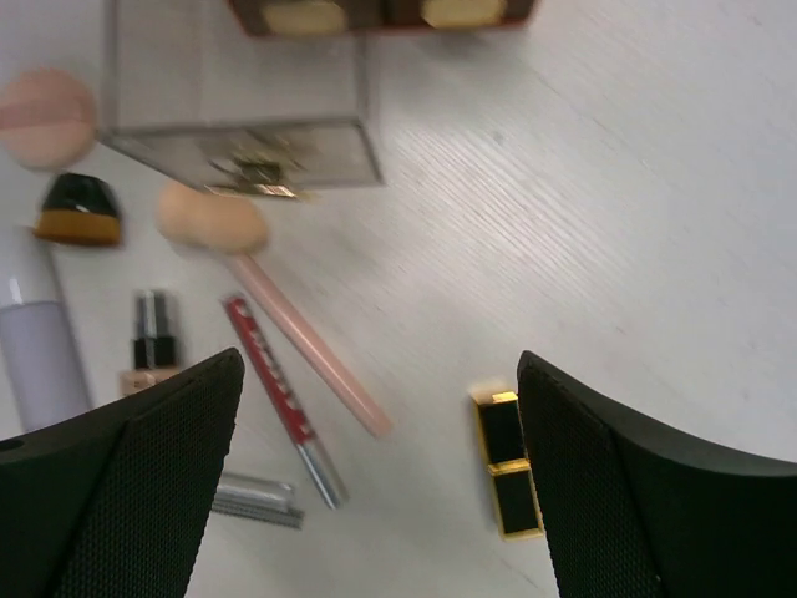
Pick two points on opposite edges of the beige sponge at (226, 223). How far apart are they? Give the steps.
Real size ≈ 5.7 cm
Endpoints: (158, 208), (268, 233)
Size in pixels = √((268 - 158)² + (233 - 208)²) = 113 px
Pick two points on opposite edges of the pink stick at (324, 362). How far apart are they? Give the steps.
Real size ≈ 13.2 cm
Endpoints: (234, 256), (385, 433)
Size in pixels = √((385 - 234)² + (433 - 256)²) = 233 px
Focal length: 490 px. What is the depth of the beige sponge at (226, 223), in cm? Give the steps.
Depth = focal length × real size / size in pixels = 490 × 5.7 / 113 = 24.7 cm
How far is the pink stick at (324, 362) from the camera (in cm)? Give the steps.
Depth = focal length × real size / size in pixels = 490 × 13.2 / 233 = 27.8 cm
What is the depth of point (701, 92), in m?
0.28
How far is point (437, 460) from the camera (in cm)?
27.7
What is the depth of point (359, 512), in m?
0.28
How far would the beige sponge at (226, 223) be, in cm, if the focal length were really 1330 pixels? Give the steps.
Depth = focal length × real size / size in pixels = 1330 × 5.7 / 113 = 67.1 cm
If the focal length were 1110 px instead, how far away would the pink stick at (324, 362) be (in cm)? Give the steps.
Depth = focal length × real size / size in pixels = 1110 × 13.2 / 233 = 62.9 cm
